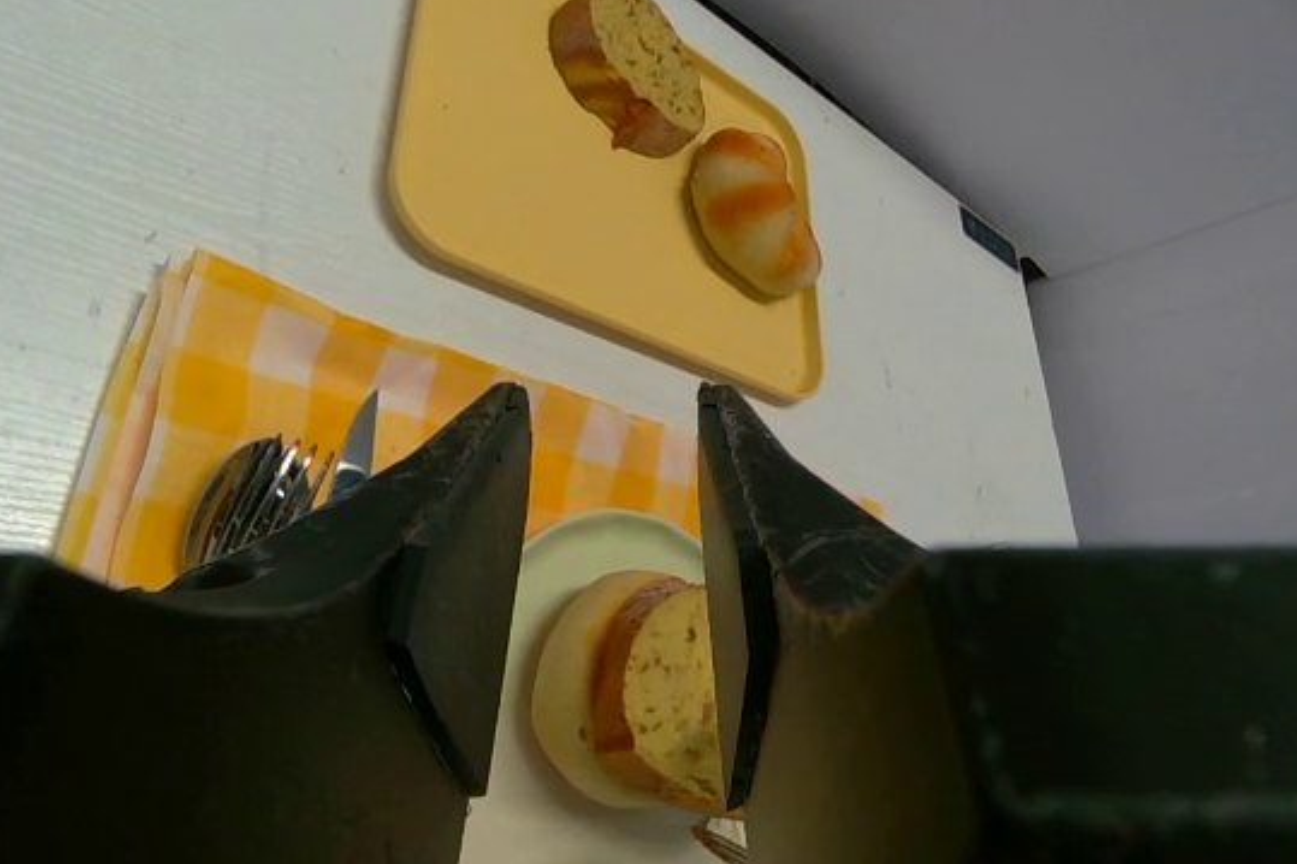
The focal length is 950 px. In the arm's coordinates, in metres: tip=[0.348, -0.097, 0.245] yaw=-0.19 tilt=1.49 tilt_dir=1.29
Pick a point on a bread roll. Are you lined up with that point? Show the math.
Bread roll: pixel (619, 54)
Spot straight below the gripper: (102, 634)
Gap right in the image ≈ 0.162 m
Gap up in the image ≈ 0.334 m
Image right, in the arm's axes = (cos(yaw), sin(yaw)) = (cos(-0.19), sin(-0.19)) = (0.982, -0.189)
Image up, in the arm's axes = (-sin(yaw), cos(yaw)) = (0.189, 0.982)
Move = gap right × image right + gap up × image up = 0.162 × (0.982, -0.189) + 0.334 × (0.189, 0.982) = (0.222, 0.297) m
New position = tip + move = (0.348, -0.097) + (0.222, 0.297) = (0.570, 0.200) m
Length of the move = √(0.222² + 0.297²) = 0.371 m
Lined up (within 0.02 m)? 0.371 ≥ 0.02, so no
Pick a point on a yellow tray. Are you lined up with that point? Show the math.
Yellow tray: pixel (511, 186)
Spot straight below the gripper: (102, 634)
Gap right in the image ≈ 0.121 m
Gap up in the image ≈ 0.234 m
Image right, in the arm's axes = (cos(yaw), sin(yaw)) = (cos(-0.19), sin(-0.19)) = (0.982, -0.189)
Image up, in the arm's axes = (-sin(yaw), cos(yaw)) = (0.189, 0.982)
Move = gap right × image right + gap up × image up = 0.121 × (0.982, -0.189) + 0.234 × (0.189, 0.982) = (0.163, 0.207) m
New position = tip + move = (0.348, -0.097) + (0.163, 0.207) = (0.511, 0.110) m
Length of the move = √(0.163² + 0.207²) = 0.263 m
Lined up (within 0.02 m)? 0.263 ≥ 0.02, so no
